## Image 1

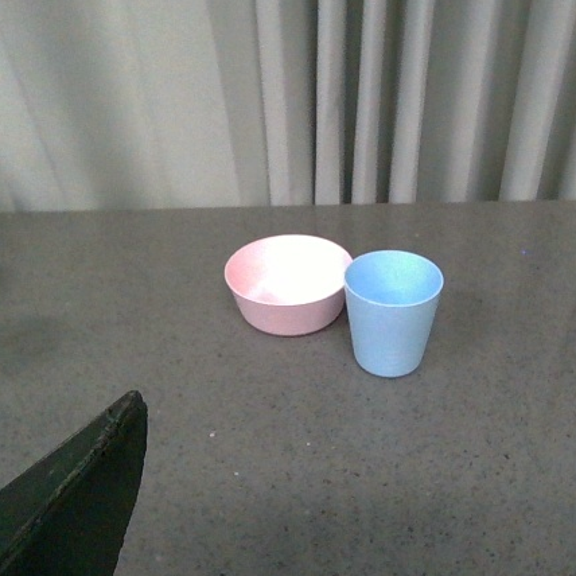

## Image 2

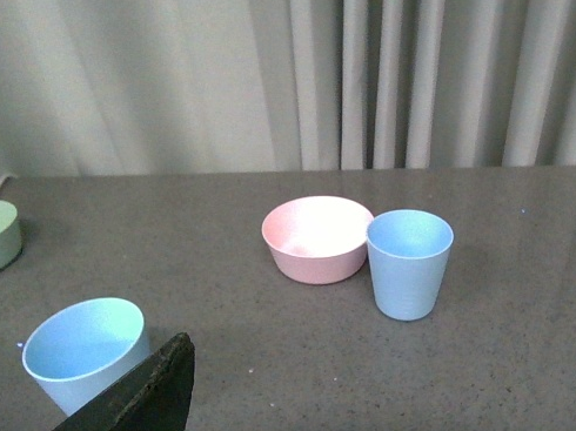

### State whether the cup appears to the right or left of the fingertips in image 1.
Right

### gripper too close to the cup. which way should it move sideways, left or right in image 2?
Left

